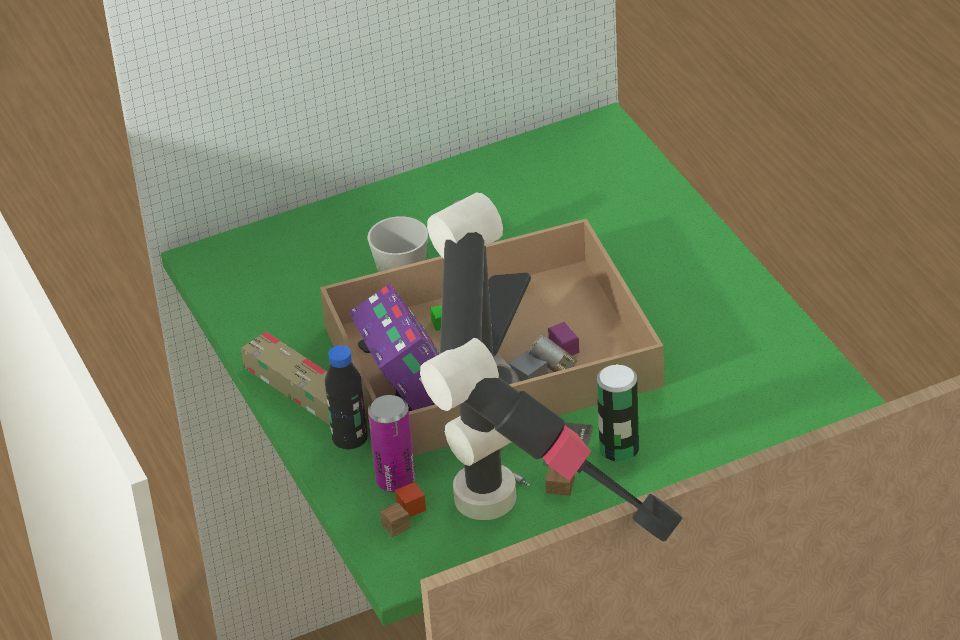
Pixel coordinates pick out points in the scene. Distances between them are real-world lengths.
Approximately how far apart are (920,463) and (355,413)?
0.756 metres

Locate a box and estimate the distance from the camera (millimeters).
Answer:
[288,373], 3691 millimeters

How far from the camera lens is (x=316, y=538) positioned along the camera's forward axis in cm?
449.5

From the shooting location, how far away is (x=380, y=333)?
11.822ft

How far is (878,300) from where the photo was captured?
204.68 inches

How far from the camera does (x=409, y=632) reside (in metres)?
4.609

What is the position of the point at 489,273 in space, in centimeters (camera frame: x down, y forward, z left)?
(-6.7, 384.9, -1.4)

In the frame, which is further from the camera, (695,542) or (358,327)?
(358,327)

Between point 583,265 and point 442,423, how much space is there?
42.0cm

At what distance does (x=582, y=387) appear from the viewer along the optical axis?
3.632 m

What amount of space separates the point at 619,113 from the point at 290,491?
0.837m

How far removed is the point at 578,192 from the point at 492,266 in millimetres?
249

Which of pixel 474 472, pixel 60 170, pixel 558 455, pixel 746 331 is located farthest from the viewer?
pixel 60 170

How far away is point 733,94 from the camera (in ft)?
18.821

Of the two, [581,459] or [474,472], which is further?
[474,472]

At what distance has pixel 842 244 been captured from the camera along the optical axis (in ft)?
17.501

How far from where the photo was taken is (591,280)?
385.9 cm

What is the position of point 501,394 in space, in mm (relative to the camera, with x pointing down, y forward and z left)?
(86, 3101, -25)
